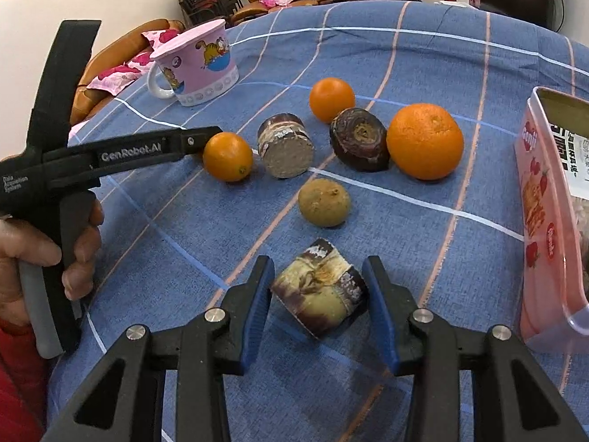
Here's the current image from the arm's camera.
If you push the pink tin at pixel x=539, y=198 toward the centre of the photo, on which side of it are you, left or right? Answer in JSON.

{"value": "right"}

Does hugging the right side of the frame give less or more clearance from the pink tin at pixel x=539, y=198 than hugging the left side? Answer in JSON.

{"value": "less"}

